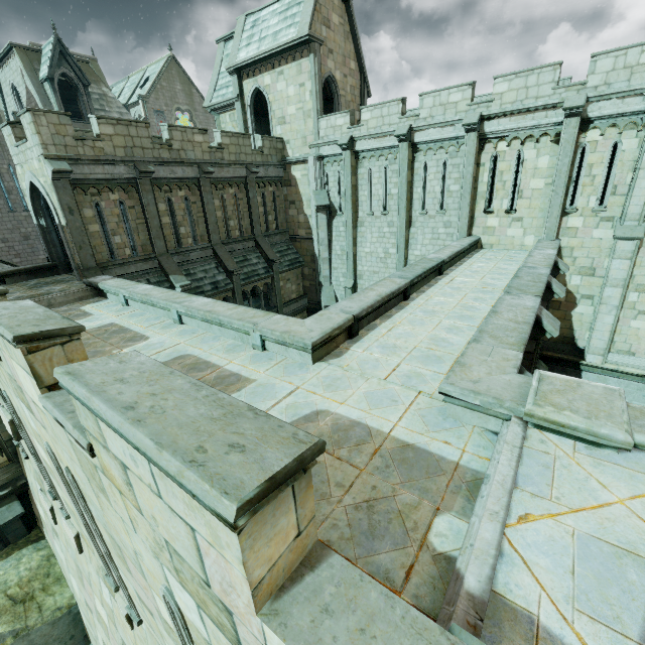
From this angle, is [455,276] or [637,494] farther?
[455,276]

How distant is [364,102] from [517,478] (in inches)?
1002

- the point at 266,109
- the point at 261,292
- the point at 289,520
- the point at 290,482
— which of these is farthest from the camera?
the point at 266,109

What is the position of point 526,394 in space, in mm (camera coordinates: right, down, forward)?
(2655, 937, 4195)

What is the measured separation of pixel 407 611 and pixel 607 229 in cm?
1692

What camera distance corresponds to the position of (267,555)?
1801 millimetres

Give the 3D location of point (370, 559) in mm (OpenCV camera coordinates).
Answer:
(441, 2186, 2971)

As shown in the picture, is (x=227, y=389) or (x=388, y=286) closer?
(x=227, y=389)

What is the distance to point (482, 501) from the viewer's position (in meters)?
3.18

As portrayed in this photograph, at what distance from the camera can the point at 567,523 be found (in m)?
2.84

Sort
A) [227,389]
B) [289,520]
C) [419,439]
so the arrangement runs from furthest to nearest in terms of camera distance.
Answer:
[227,389], [419,439], [289,520]

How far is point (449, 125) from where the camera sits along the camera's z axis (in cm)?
1512

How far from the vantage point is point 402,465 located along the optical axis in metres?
3.97

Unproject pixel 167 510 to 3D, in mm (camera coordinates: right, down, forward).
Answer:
(-1051, 1277, 2191)

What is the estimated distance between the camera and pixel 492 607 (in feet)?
7.61

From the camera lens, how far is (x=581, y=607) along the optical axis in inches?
90.1

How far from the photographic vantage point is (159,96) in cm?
4506

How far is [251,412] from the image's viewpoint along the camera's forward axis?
219cm

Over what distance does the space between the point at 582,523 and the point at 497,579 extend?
1029mm

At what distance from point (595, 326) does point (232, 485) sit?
17.4 metres

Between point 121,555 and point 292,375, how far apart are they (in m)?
3.60

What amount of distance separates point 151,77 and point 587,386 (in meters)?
61.8

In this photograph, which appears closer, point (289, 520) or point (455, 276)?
point (289, 520)
